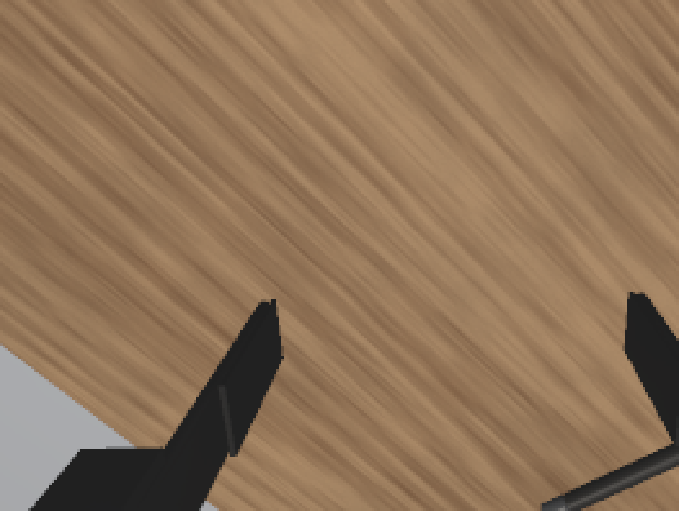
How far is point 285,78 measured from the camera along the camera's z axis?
8.33 inches

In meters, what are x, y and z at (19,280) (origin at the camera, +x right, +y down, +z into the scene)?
(-0.120, 0.008, 0.259)

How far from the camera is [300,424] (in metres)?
0.262

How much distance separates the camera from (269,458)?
27.1 centimetres

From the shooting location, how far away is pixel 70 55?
22.3 centimetres

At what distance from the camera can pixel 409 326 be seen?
23.8 cm

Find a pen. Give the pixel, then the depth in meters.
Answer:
[651,465], 0.233 meters

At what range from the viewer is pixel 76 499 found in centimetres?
9.8

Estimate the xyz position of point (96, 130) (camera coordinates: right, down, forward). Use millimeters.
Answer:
(-84, -46, 231)

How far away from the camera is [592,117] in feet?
0.642

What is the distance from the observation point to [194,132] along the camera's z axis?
8.85 inches
